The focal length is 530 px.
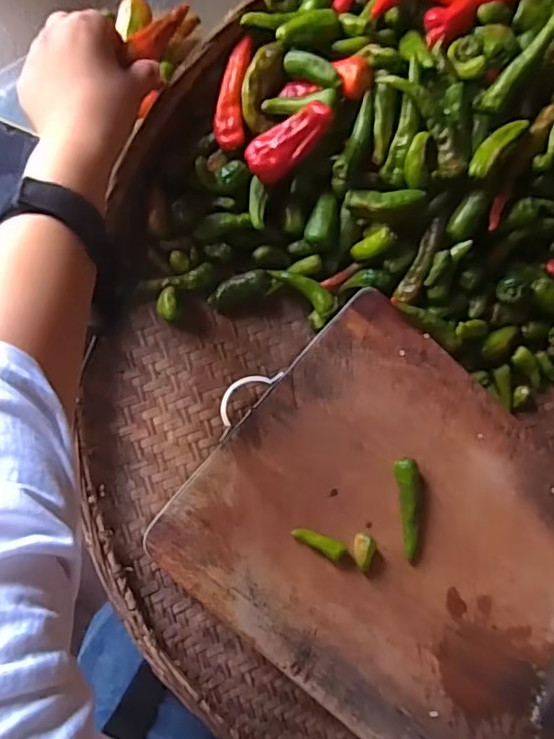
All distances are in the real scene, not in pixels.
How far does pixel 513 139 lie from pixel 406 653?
426 millimetres

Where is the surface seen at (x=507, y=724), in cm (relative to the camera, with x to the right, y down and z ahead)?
(19.9, 30.6, 42.8)

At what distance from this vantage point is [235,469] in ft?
1.41

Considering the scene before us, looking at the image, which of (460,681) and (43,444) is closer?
(43,444)

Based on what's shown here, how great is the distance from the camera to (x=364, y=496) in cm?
44.8

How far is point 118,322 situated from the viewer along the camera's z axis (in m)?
0.46

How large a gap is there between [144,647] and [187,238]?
13.21 inches

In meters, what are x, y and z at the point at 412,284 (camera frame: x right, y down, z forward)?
(0.112, -0.068, 0.459)

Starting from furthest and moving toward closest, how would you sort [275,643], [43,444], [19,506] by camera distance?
1. [275,643]
2. [43,444]
3. [19,506]

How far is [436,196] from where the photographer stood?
1.492 ft

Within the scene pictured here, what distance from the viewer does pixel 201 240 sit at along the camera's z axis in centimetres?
46.8

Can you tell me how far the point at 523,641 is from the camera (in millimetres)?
437

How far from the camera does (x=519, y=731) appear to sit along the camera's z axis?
1.397 feet

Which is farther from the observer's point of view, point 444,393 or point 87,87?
point 444,393

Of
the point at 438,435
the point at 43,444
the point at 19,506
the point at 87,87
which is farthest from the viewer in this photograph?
the point at 438,435

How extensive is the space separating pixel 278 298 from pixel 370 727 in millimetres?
375

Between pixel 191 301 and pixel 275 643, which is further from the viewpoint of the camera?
pixel 191 301

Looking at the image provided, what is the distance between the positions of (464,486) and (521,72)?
322mm

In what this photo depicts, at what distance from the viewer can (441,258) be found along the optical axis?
0.45 meters

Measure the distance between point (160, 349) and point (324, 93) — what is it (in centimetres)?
23.8

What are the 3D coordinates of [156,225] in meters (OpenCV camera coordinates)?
(-0.101, -0.116, 0.460)

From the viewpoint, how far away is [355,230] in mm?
465

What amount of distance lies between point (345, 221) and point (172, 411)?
216 millimetres
